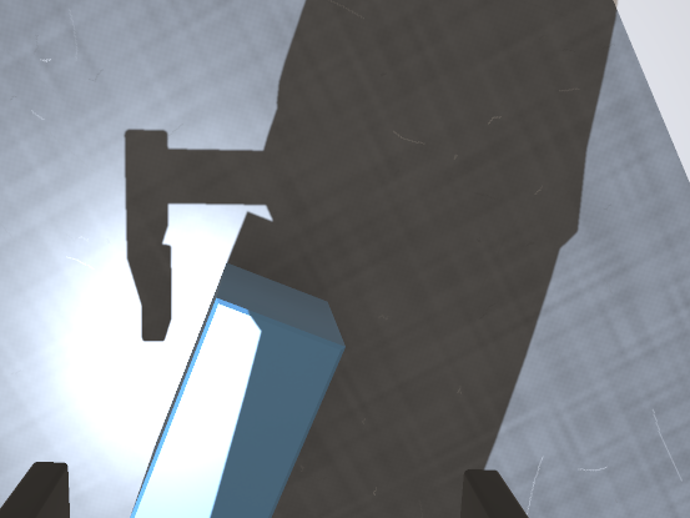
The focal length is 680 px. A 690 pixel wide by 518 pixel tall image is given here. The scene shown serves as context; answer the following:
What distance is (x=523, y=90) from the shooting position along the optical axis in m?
0.231

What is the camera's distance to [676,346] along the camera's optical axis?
25.4cm

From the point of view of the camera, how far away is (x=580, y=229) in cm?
24.2

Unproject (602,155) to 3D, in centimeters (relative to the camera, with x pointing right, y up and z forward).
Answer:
(8.6, 3.5, 23.8)

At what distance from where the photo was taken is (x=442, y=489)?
25.4 centimetres

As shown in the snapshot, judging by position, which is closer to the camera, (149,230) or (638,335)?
(149,230)

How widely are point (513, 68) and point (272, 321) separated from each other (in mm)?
119

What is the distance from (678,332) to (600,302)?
0.102 feet

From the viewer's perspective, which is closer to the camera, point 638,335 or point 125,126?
point 125,126

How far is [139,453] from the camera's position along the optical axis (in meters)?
0.237

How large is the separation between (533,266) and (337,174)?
0.248 ft

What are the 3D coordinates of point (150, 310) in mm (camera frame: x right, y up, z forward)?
(-67, -18, 229)

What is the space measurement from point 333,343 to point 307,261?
0.055m

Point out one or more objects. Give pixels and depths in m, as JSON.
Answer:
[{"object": "block", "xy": [240, 416], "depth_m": 0.183}]

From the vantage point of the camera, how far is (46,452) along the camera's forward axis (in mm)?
233

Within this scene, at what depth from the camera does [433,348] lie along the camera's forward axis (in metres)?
0.243

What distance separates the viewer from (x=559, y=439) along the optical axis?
255 mm
